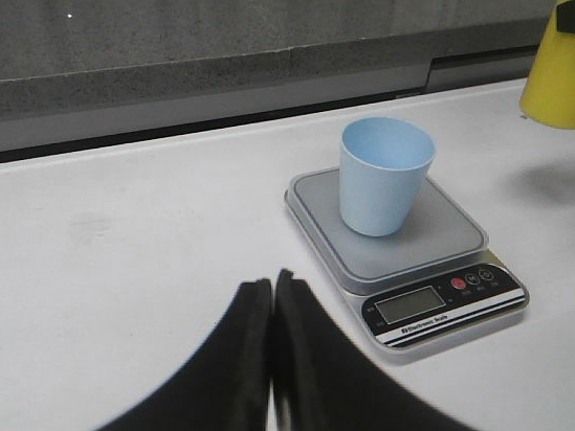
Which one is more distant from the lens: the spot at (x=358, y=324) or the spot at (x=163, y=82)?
The spot at (x=163, y=82).
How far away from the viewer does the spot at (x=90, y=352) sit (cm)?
38.9 cm.
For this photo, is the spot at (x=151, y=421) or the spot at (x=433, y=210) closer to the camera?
The spot at (x=151, y=421).
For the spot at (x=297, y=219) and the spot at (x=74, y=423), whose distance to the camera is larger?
The spot at (x=297, y=219).
